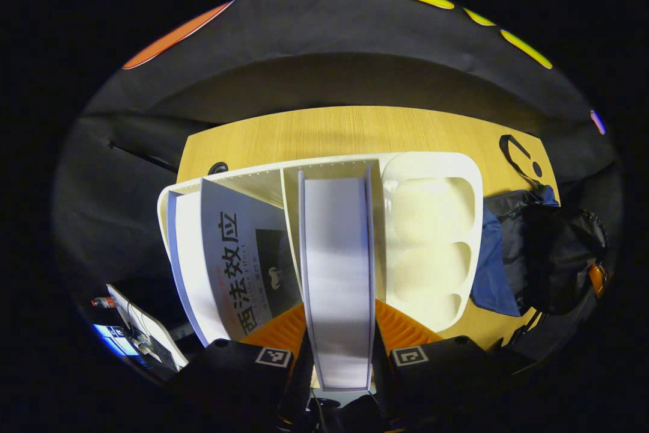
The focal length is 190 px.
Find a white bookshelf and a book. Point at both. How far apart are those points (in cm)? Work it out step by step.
White bookshelf: pixel (431, 180), depth ≈ 15.4 cm
Book: pixel (336, 258), depth ≈ 10.3 cm
Gap across the image ≈ 10.2 cm
Depth gap = 15.4 − 10.3 = 5.1 cm
Total distance = √(gap across the image² + depth gap²) = √(10.2² + 5.1²) = 11.4 cm
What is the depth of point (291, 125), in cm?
33.2
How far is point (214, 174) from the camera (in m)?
0.139
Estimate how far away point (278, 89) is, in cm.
26.8
